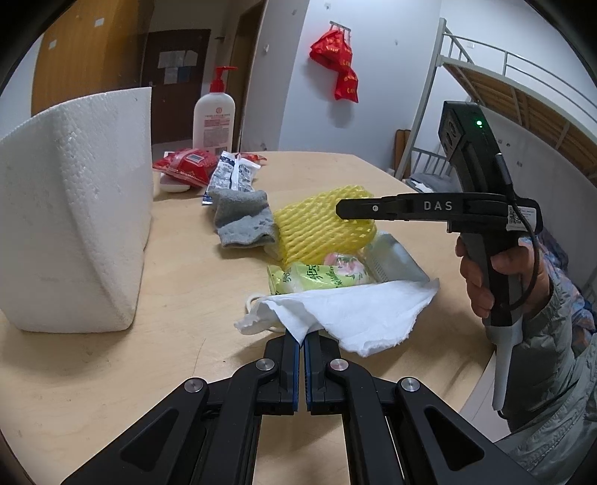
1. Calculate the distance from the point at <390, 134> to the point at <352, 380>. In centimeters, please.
About 253 cm
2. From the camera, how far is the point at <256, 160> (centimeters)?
About 40 cm
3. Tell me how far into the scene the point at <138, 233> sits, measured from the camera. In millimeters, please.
About 173 mm
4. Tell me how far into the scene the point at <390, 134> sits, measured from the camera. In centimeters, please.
About 200 cm
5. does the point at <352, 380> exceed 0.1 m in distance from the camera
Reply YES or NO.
NO
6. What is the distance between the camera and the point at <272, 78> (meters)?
About 1.38 m
